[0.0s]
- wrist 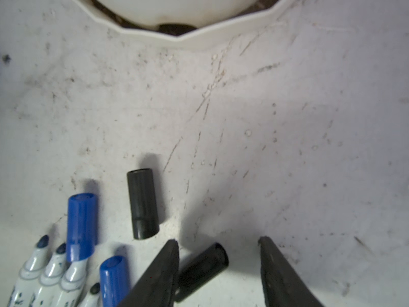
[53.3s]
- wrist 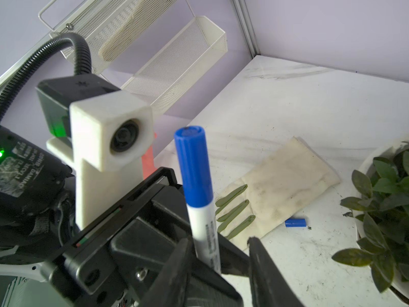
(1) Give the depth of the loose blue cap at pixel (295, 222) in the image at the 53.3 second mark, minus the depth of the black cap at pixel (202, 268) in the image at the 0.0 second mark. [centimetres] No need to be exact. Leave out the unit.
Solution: 21
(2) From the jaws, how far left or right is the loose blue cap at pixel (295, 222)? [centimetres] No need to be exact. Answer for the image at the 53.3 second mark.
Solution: right by 14
